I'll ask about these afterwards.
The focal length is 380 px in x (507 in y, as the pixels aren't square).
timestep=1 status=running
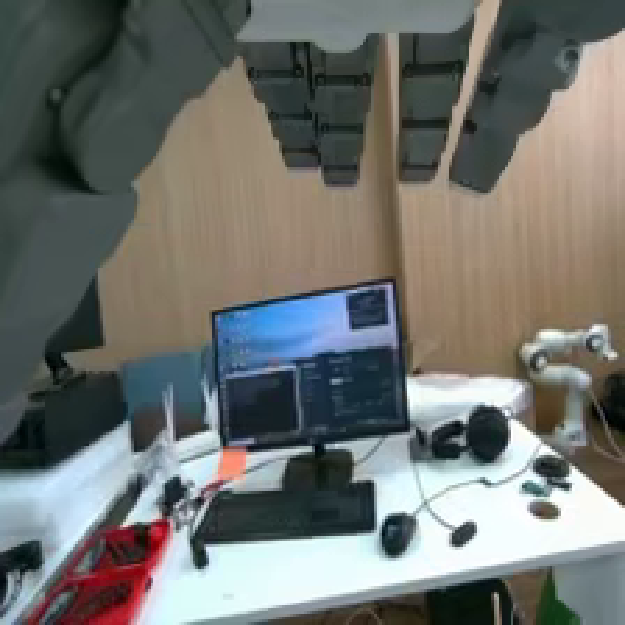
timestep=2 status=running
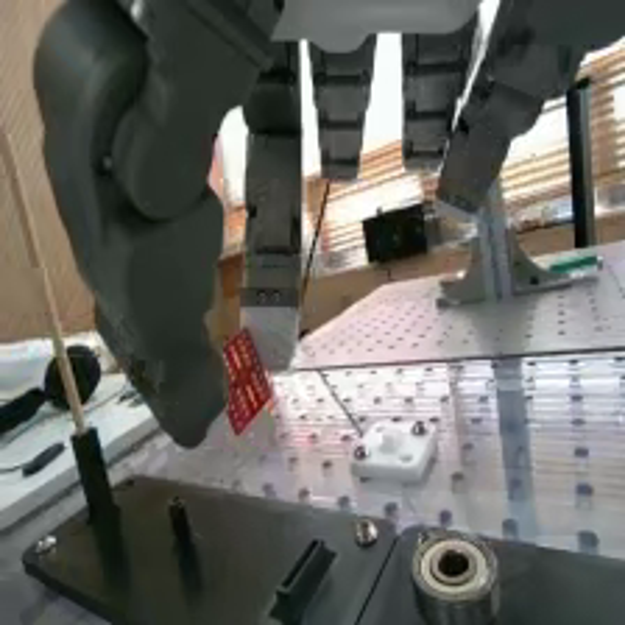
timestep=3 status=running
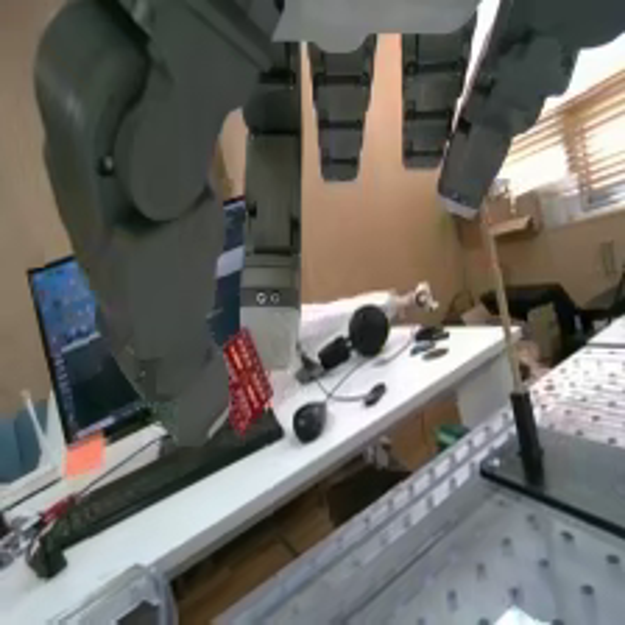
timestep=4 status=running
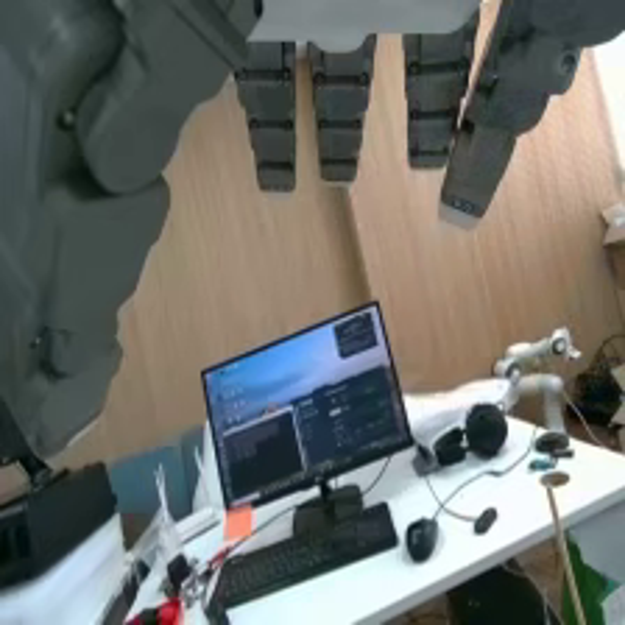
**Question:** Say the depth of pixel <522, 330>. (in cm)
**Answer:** 282.5

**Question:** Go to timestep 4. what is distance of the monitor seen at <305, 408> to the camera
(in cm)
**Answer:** 107.9

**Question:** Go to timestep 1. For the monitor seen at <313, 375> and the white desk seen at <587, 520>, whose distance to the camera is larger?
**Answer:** monitor

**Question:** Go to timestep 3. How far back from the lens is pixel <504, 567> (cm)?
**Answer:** 23.5

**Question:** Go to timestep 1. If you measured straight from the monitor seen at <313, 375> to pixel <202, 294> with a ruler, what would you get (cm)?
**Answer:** 192.5

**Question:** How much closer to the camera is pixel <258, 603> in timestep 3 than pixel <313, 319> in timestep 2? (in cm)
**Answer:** 274.1

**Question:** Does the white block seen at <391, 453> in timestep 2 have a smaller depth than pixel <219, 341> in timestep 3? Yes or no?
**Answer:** yes

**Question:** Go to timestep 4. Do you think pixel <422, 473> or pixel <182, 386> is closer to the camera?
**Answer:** pixel <422, 473>

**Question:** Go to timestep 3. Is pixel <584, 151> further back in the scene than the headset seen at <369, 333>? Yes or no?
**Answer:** yes

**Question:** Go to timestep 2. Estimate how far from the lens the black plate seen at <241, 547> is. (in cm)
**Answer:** 16.9

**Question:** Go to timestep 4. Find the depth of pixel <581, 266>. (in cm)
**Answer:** 293.1

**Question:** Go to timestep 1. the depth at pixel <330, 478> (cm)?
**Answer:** 104.7

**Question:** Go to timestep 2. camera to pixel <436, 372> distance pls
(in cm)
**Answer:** 30.7

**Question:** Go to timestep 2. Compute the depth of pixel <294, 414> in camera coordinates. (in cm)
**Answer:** 30.4

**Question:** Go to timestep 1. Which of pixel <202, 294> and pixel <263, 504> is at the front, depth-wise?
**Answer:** pixel <263, 504>

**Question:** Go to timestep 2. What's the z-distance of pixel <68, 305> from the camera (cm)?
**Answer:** 228.7

